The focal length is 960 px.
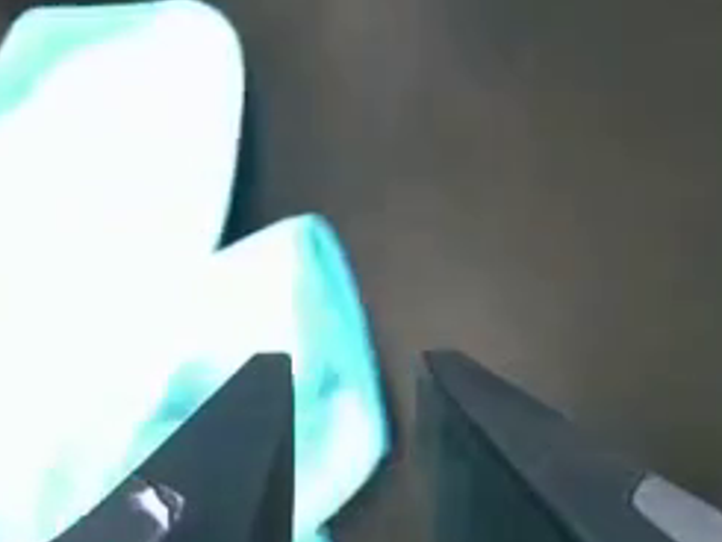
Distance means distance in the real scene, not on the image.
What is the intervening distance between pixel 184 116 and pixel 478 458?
0.767 feet

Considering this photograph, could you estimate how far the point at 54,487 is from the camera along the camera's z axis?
258mm

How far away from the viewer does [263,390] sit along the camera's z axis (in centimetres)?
9.2

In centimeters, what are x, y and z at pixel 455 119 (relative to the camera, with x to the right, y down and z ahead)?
(3.0, -4.9, 31.3)

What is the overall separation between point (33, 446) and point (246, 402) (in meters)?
0.198

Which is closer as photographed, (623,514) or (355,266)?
(623,514)

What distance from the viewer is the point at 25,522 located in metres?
0.259

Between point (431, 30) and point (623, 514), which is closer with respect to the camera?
point (623, 514)

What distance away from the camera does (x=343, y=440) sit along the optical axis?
0.277 metres

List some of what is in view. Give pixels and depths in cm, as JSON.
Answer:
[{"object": "turquoise towel", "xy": [86, 275], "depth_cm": 28.3}]

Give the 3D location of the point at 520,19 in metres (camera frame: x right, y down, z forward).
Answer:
(0.051, -0.082, 0.315)

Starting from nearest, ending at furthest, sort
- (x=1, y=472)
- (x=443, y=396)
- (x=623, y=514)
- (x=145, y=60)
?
(x=623, y=514)
(x=443, y=396)
(x=1, y=472)
(x=145, y=60)

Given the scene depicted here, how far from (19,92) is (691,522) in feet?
0.943

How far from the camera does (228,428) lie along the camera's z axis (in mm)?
83

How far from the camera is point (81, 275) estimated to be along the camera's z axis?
283mm

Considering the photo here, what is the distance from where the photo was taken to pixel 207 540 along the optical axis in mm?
64

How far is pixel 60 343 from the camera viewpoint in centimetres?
27.6

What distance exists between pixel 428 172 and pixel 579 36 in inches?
2.52
